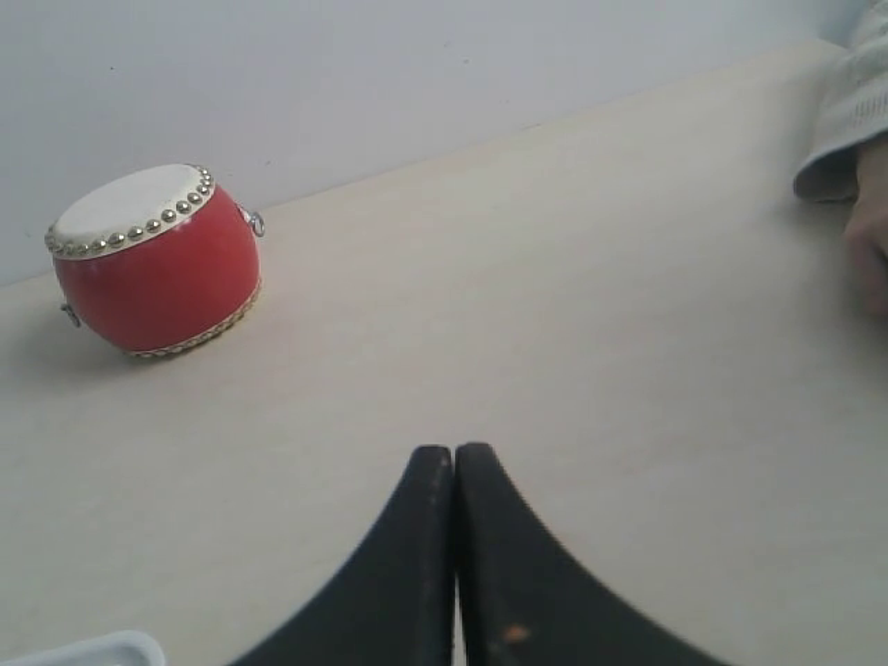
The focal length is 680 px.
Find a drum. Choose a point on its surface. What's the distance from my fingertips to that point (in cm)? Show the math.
Where the fingertips would meet: pixel (451, 496), depth ≈ 12.0 cm
Drum: pixel (156, 255), depth ≈ 45.2 cm
Forward = object depth - fingertip depth = 45.2 - 12.0 = 33.2 cm
Right of the fingertips ≈ -19.0 cm
Down from the fingertips ≈ -6.6 cm
Total distance = √(forward² + right² + down²) = √(33.2² + (-19.0)² + (-6.6)²) = 38.8 cm
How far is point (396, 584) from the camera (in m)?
0.07
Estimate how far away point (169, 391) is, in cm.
46.4
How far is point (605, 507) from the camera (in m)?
0.31
